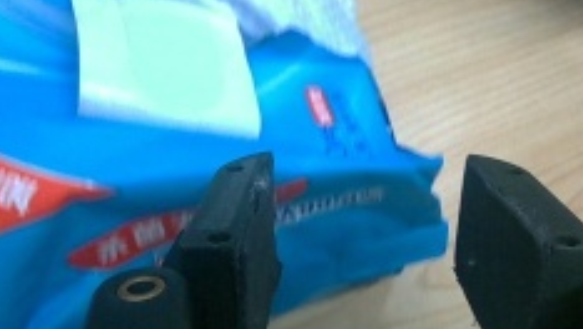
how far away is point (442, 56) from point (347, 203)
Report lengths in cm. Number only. 12.8
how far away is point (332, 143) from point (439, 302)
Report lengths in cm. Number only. 6.7
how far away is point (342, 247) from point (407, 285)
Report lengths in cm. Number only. 3.3
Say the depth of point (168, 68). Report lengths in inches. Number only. 5.4
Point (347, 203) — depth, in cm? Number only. 14.3
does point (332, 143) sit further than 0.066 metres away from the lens Yep.
